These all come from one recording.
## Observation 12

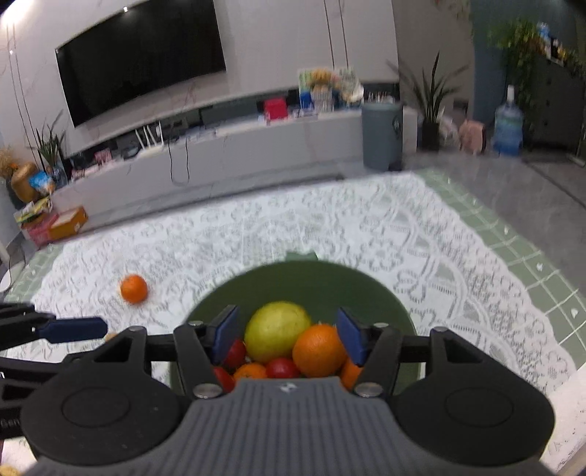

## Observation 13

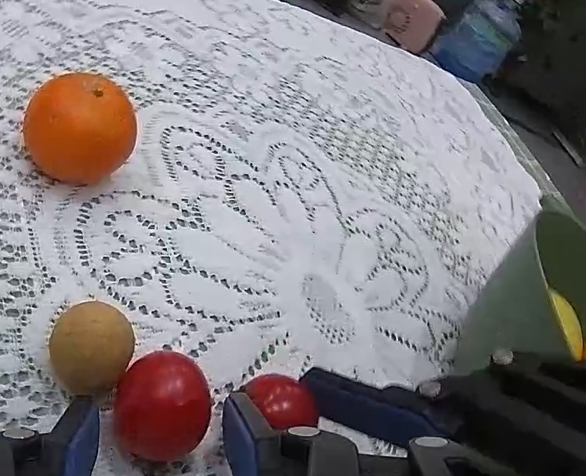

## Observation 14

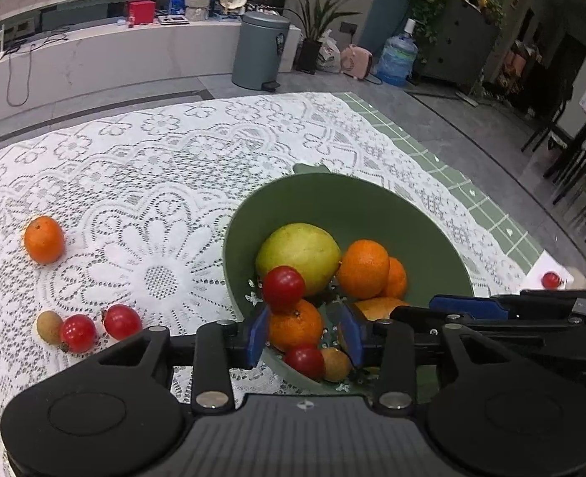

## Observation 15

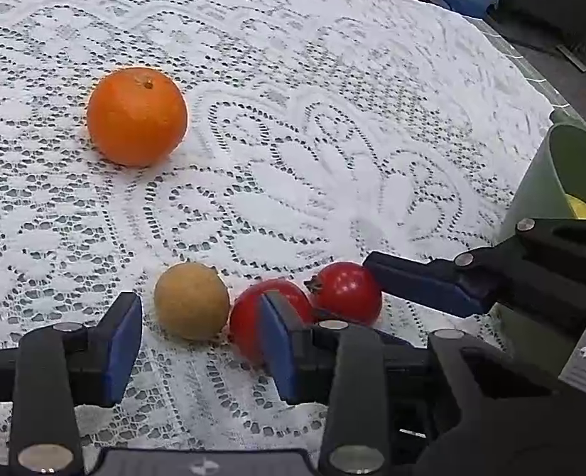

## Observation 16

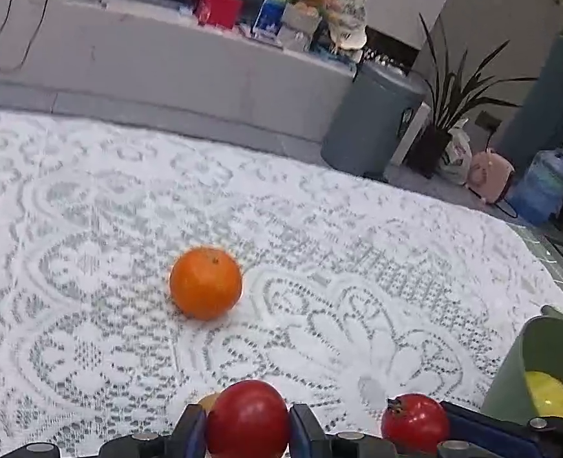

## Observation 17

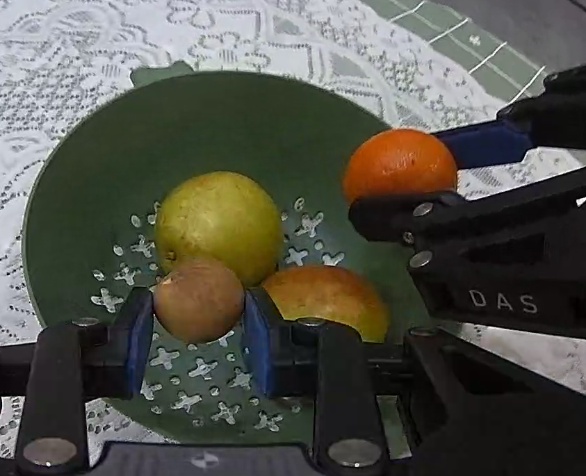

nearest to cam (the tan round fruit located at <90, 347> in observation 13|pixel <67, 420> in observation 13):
Pixel <67, 420> in observation 13
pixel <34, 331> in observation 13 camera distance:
7 in
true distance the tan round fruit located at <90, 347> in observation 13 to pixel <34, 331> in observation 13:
1 in
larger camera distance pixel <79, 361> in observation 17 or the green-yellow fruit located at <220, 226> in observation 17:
The green-yellow fruit located at <220, 226> in observation 17
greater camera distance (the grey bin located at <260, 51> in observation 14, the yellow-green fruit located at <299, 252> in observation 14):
The grey bin
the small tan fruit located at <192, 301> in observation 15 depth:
7 in
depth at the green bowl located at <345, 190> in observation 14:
11 in
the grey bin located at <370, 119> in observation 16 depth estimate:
65 in
